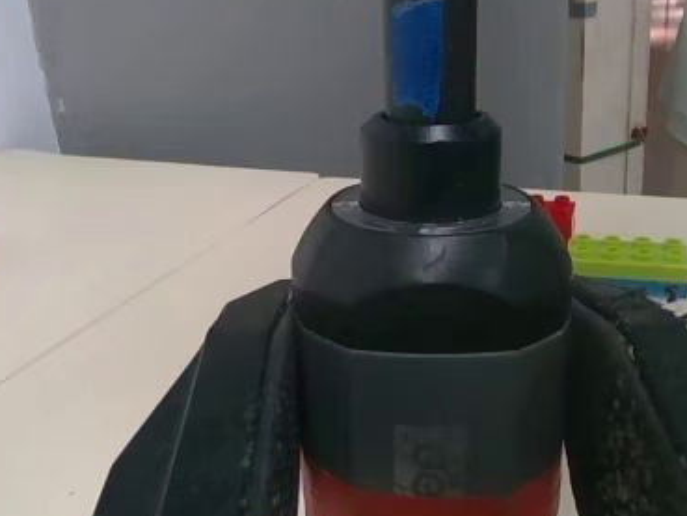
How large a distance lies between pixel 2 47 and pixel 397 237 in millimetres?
824

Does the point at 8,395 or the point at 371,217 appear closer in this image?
the point at 371,217

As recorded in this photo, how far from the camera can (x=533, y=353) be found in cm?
7.7

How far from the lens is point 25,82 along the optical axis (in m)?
0.808

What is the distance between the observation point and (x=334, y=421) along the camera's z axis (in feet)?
0.270

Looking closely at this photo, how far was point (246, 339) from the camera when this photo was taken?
0.259ft

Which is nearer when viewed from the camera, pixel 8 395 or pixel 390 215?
pixel 390 215

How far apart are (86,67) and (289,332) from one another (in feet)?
2.577

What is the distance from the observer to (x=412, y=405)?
77 millimetres

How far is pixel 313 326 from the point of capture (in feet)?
0.268

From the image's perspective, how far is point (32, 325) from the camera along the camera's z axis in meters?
0.413

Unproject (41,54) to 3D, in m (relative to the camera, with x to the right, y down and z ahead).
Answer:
(-0.333, -0.225, 0.807)

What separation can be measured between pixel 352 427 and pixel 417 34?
1.69 inches

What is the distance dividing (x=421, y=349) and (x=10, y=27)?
0.837m

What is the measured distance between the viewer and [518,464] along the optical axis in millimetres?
80

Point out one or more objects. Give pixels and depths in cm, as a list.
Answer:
- blue-marked nose (429,47): 7.6 cm

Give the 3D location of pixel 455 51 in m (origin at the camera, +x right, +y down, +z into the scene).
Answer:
(0.012, -0.022, 0.077)
